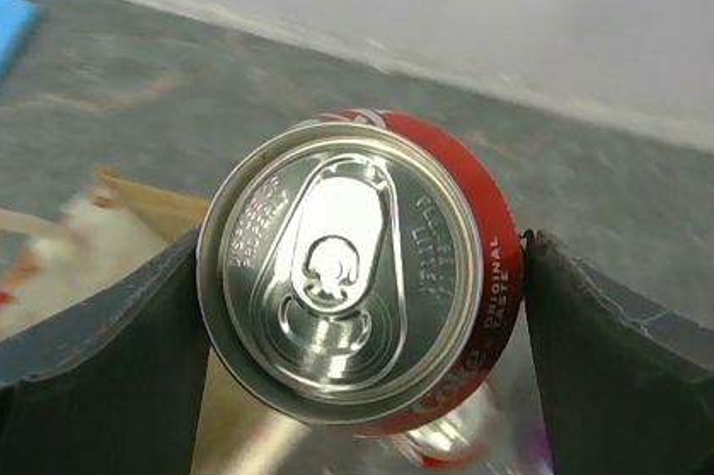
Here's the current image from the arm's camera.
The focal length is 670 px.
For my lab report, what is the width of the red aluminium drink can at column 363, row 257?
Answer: 5.8 cm
